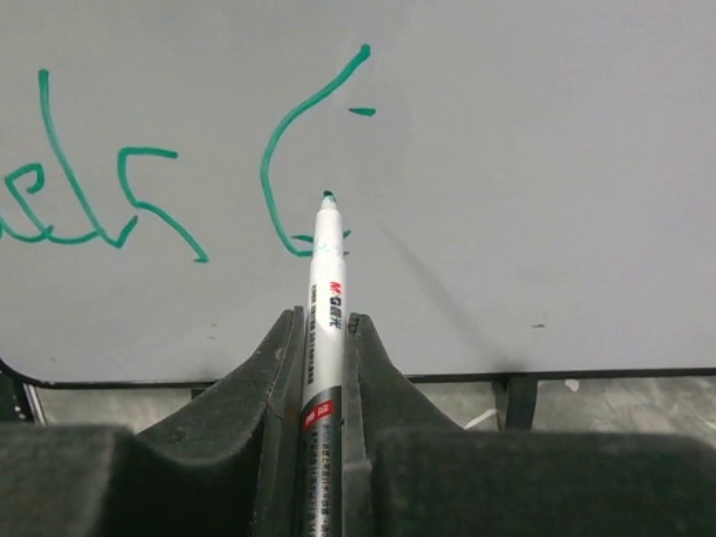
Question: I want to know how far pixel x=14, y=40 is from the camera. Measure in cm. Leave out the unit.
Answer: 17.7

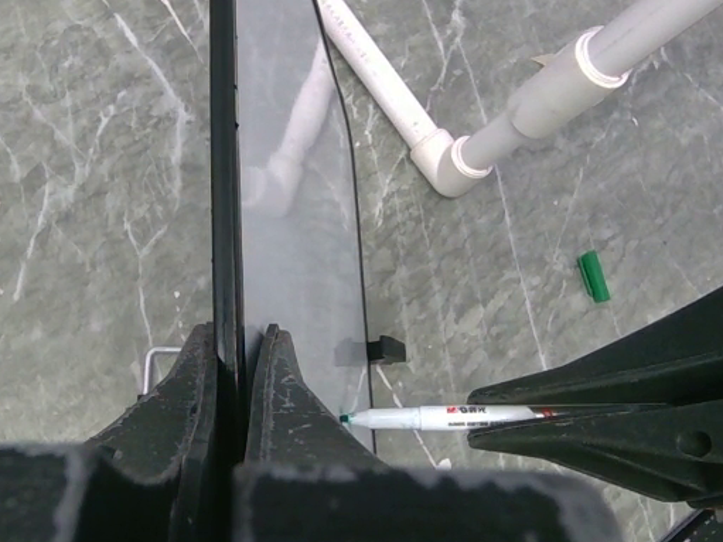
Question: I want to know how far pixel x=191, y=435 is from the camera. Measure in cm. Leave out the unit.
Answer: 8.0

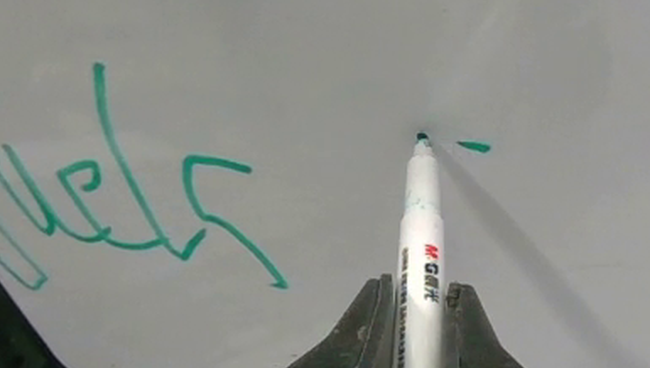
Question: I want to know how far pixel x=238, y=31 is from the camera. Measure in cm. Leave out the unit.
Answer: 18.5

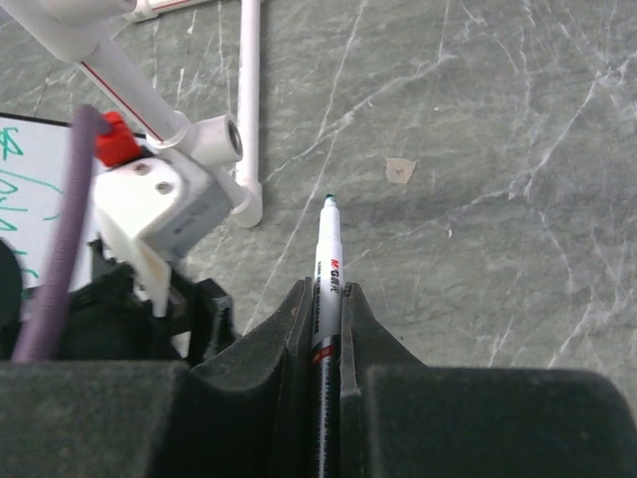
Question: I want to know how far pixel x=270, y=44 is from the camera. Measure in cm. Leave out the unit.
Answer: 58.2

